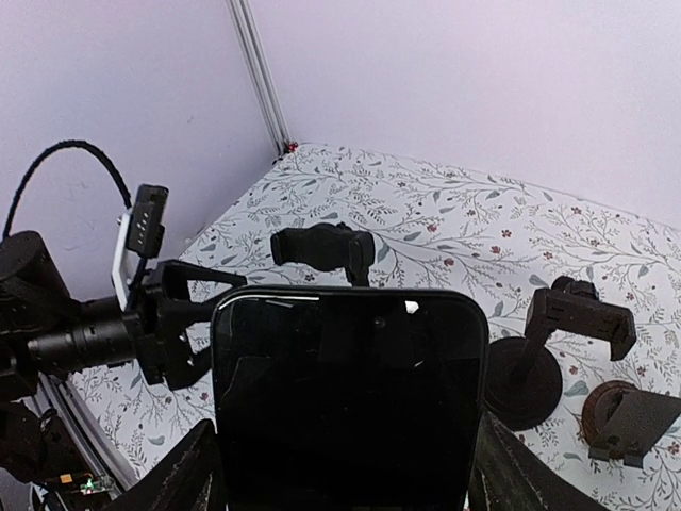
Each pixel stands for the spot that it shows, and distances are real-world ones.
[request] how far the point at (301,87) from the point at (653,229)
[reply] 733 millimetres
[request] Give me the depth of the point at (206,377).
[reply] 440 millimetres
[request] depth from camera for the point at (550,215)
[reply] 516 millimetres
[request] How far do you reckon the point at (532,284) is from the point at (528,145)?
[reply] 247 millimetres
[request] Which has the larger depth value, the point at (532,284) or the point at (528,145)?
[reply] The point at (528,145)
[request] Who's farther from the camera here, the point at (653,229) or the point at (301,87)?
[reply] The point at (301,87)
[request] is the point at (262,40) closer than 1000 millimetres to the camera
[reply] Yes
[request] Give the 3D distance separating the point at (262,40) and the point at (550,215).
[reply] 658 millimetres
